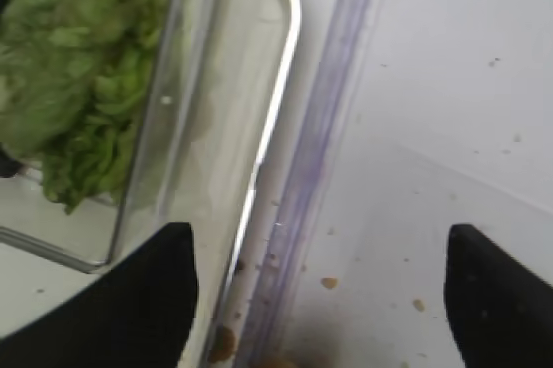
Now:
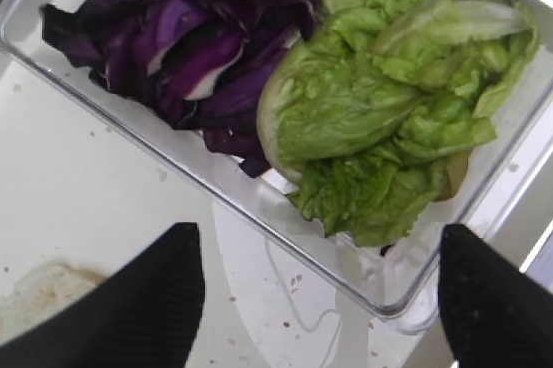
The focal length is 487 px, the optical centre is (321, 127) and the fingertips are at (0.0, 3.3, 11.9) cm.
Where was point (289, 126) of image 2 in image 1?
[0, 122]
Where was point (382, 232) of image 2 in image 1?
[121, 192]
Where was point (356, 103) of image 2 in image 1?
[56, 80]
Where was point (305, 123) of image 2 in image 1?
[15, 113]
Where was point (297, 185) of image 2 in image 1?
[42, 172]
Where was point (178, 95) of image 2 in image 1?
out of view
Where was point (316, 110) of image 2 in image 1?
[26, 98]
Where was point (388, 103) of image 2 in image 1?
[85, 71]
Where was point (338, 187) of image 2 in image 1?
[69, 164]
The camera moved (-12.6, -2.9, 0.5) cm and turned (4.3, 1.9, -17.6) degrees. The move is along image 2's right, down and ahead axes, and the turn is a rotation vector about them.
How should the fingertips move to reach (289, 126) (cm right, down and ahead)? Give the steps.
Same point in image 1: (0, 122)
Lens distortion: small
Without the rotation = (0, 122) rotated by (-4.3, -1.9, 17.6) degrees = (-10, 57)
Shift in x = -10 − 289 = -299 px
Pixels from centre = -10 − 321 = -331 px
Depth = (focal length × move right − pixels from centre × move ahead) ÷ shift = (487 × (-12.6) − (-331) × 0.5) ÷ (-299) = (-6136.2 − (-165.5)) ÷ (-299) = -5970.7 ÷ (-299) = 20.0 cm
Right of the camera = (x − centre x) × depth ÷ focal length = (289 − 321) × 20.0 ÷ 487 = -1.3 cm
Down from the camera = (y − centre y) × depth ÷ focal length = (126 − 127) × 20.0 ÷ 487 = 0.0 cm
From the fingertips = (right, down, depth) − fingertips = (-1.3, 0.0, 20.0) − (0.0, 3.3, 11.9) = (-1.3, -3.3, 8.1) cm
Between the fingers? no
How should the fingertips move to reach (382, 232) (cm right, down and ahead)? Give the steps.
Same point in image 1: (121, 192)
Lens distortion: small
Without the rotation = (121, 192) rotated by (-4.3, -1.9, 17.6) degrees = (84, 162)
Shift in x = 84 − 382 = -298 px
Pixels from centre = 84 − 321 = -237 px
Depth = (focal length × move right − pixels from centre × move ahead) ÷ shift = (487 × (-12.6) − (-237) × 0.5) ÷ (-298) = (-6136.2 − (-118.5)) ÷ (-298) = -6017.7 ÷ (-298) = 20.2 cm
Right of the camera = (x − centre x) × depth ÷ focal length = (382 − 321) × 20.2 ÷ 487 = 2.5 cm
Down from the camera = (y − centre y) × depth ÷ focal length = (232 − 127) × 20.2 ÷ 487 = 4.4 cm
From the fingertips = (right, down, depth) − fingertips = (2.5, 4.4, 20.2) − (0.0, 3.3, 11.9) = (2.5, 1.1, 8.3) cm
Between the fingers? no
